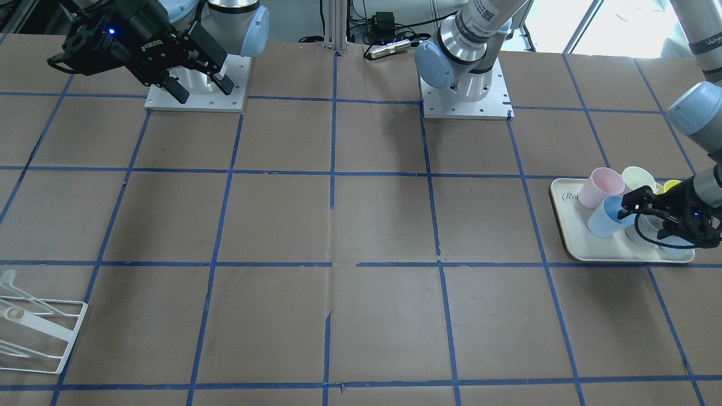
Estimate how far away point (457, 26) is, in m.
0.82
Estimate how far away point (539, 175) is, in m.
0.99
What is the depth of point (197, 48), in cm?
48.6
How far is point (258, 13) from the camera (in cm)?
89.8
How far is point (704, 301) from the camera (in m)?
0.85
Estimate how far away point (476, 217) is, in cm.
93.1
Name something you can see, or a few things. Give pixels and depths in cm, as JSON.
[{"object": "black power adapter", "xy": [384, 21], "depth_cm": 227.5}, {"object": "white wire cup rack", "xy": [64, 317], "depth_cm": 77.0}, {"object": "aluminium frame post", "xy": [335, 10], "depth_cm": 108.8}, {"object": "silver metal cylinder connector", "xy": [401, 46], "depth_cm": 119.9}, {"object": "pink plastic cup", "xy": [603, 182], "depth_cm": 93.4}]
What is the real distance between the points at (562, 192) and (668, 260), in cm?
26.8
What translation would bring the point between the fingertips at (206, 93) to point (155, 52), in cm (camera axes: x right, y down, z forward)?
-3.9, -3.3, -7.0
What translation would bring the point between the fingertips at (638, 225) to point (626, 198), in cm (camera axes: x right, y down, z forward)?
-5.3, -5.7, -4.1
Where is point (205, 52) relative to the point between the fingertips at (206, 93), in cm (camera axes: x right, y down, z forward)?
3.4, -2.5, -9.0
